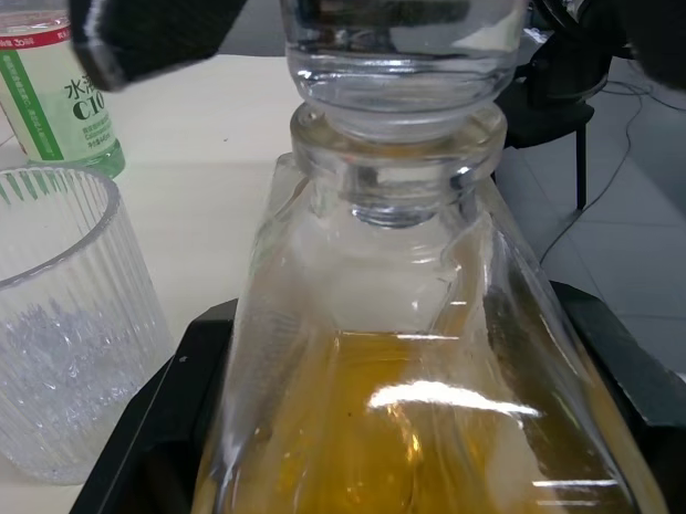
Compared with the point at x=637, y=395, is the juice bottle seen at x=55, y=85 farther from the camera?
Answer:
Yep
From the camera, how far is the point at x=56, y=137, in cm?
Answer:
About 28.2 centimeters
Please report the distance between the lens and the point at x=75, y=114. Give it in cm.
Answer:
About 28.3 centimeters
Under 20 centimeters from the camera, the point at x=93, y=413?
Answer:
Yep
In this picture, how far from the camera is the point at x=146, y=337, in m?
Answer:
About 0.152 meters
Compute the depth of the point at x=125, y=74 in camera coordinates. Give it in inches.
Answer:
About 2.4 inches
